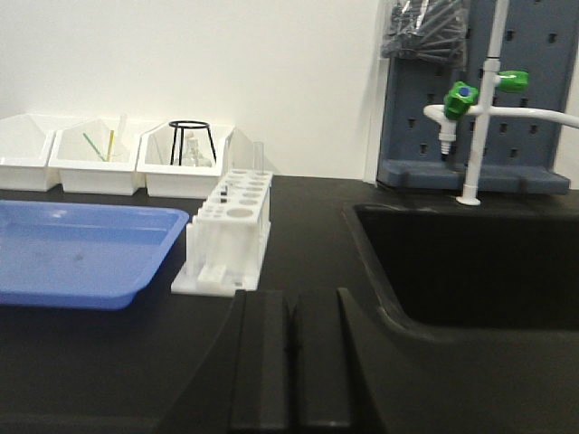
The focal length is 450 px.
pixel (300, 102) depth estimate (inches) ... 40.0
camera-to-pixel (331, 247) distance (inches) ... 26.4
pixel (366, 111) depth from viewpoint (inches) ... 40.3
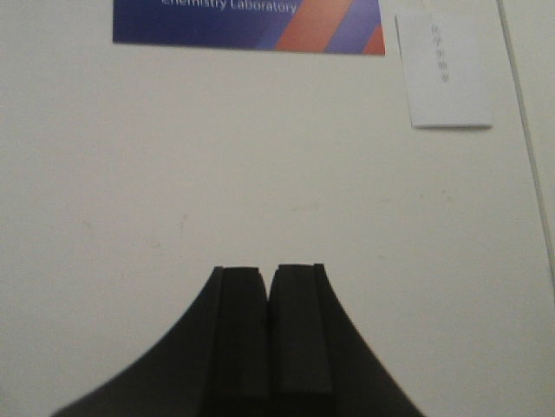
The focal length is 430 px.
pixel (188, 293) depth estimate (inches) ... 31.3
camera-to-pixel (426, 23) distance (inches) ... 40.5
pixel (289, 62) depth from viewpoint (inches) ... 36.9
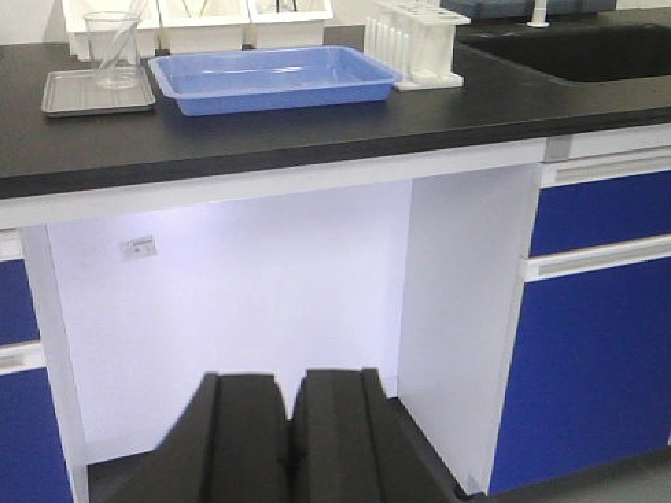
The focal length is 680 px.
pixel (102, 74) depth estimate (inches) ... 37.7
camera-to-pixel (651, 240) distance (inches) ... 42.1
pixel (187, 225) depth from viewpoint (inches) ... 45.8
